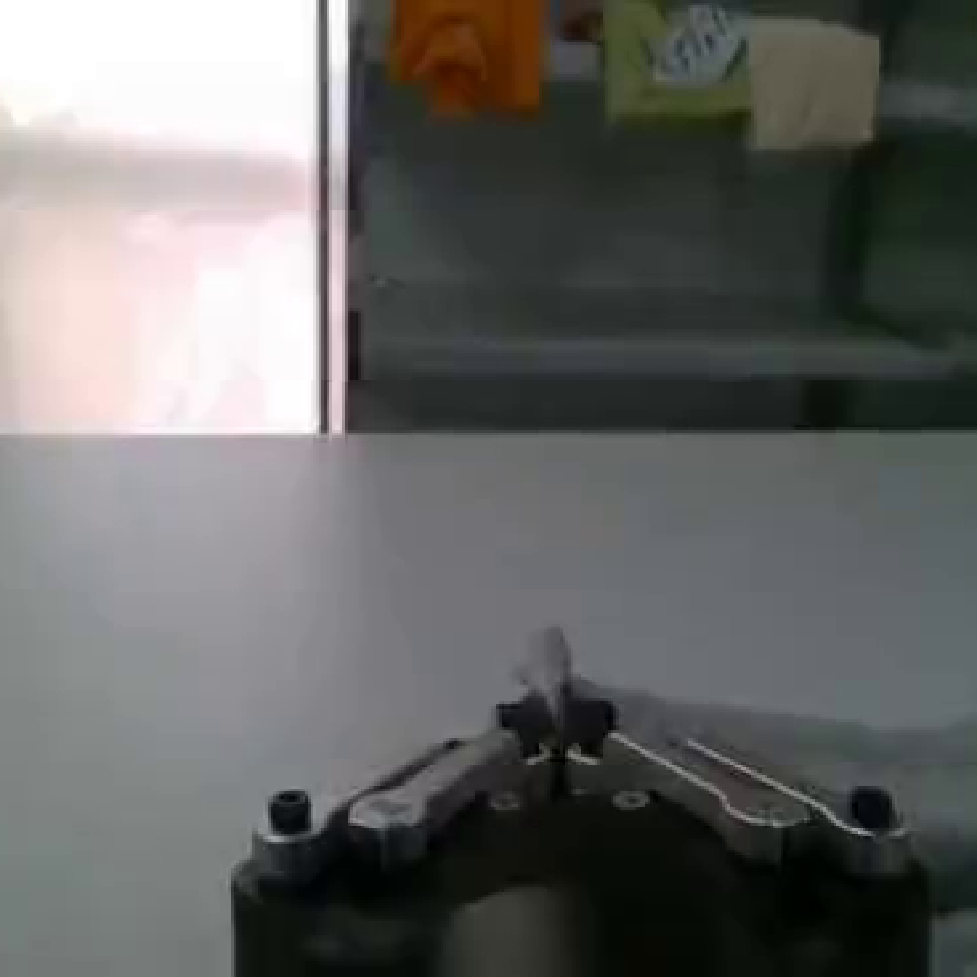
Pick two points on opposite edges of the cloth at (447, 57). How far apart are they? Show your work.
True size ≈ 17.7 cm
Endpoints: (391, 57), (542, 57)
Size in pixels = 542 - 391 = 151 px
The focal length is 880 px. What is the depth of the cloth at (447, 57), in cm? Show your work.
Depth = focal length × true size / size in pixels = 880 × 17.7 / 151 = 103.2 cm
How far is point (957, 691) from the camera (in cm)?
35.4
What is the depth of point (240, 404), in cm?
168.1
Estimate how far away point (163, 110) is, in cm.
147.4
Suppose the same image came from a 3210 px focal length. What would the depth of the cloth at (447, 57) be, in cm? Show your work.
Depth = focal length × true size / size in pixels = 3210 × 17.7 / 151 = 376.3 cm
